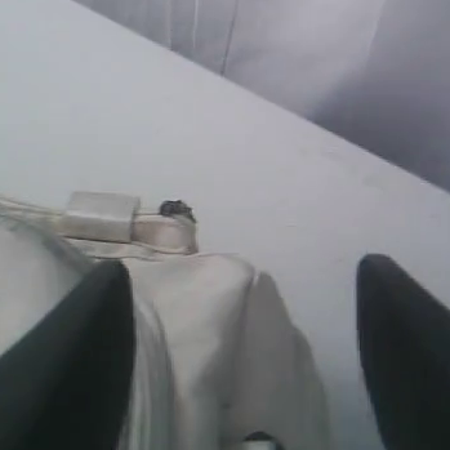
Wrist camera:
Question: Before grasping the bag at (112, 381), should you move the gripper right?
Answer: nope

